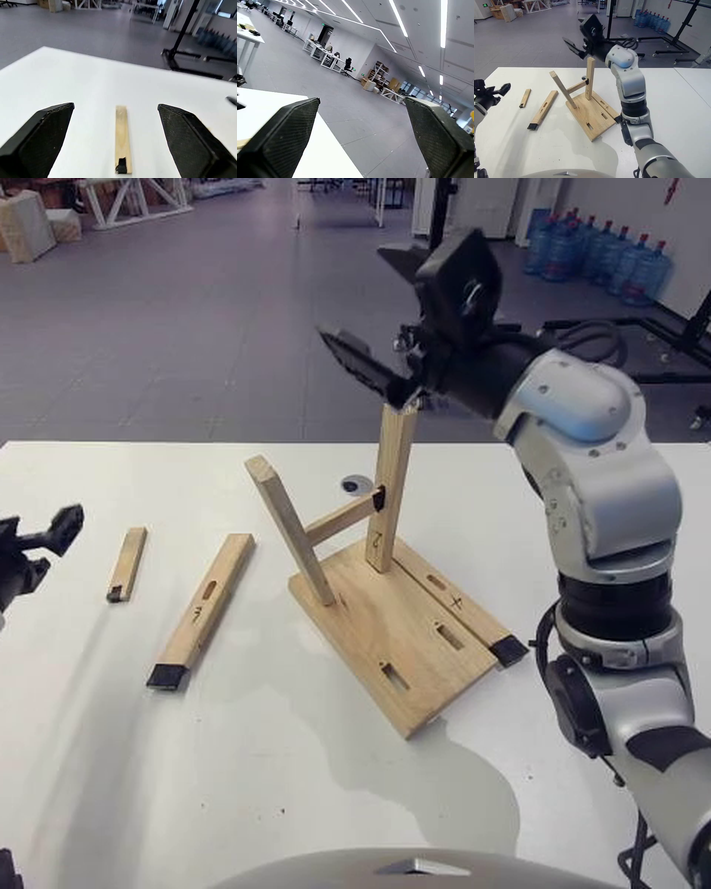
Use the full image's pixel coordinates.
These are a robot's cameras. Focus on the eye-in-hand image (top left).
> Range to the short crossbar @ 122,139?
20.3 centimetres
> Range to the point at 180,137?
6.7 centimetres
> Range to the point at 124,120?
23.4 centimetres
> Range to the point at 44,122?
6.2 centimetres
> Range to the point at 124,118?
23.8 centimetres
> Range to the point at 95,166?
17.6 centimetres
